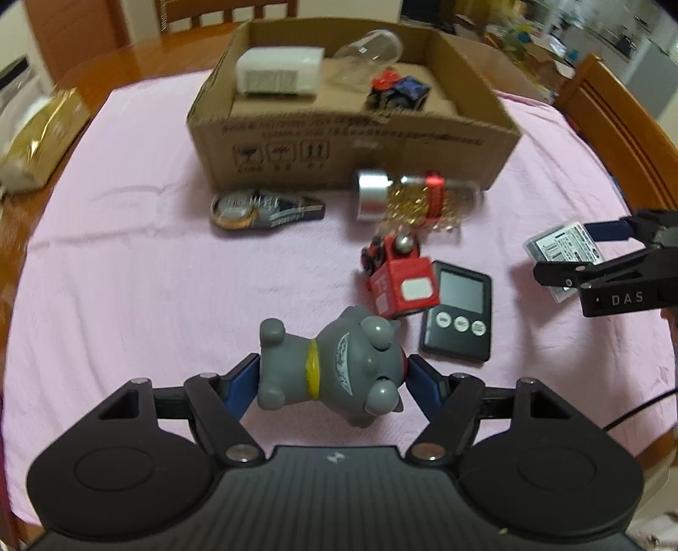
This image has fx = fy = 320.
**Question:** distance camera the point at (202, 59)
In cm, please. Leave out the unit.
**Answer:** 34.7

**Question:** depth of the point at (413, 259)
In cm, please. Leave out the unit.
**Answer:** 17.1

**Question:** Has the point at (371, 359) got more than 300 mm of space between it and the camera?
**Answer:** nope

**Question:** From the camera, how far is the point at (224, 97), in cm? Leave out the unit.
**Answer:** 23.7

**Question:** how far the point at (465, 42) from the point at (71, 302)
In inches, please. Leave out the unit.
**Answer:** 29.6

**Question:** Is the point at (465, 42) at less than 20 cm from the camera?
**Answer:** nope

